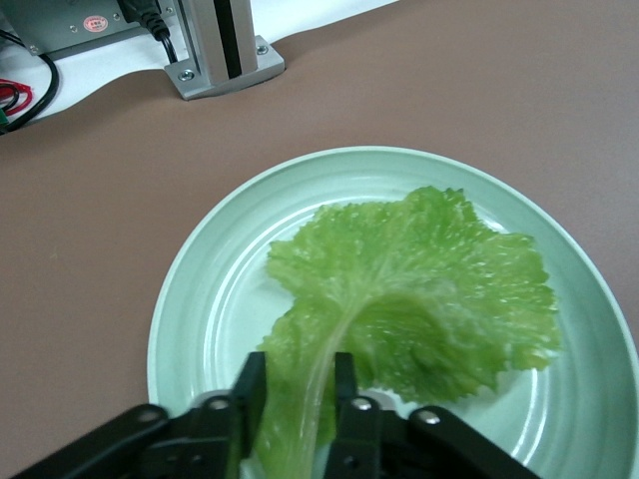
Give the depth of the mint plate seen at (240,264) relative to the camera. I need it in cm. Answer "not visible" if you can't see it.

19.3

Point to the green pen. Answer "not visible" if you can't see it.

not visible

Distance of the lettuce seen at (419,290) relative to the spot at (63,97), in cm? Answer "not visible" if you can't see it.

30.0

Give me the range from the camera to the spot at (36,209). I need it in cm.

22.1

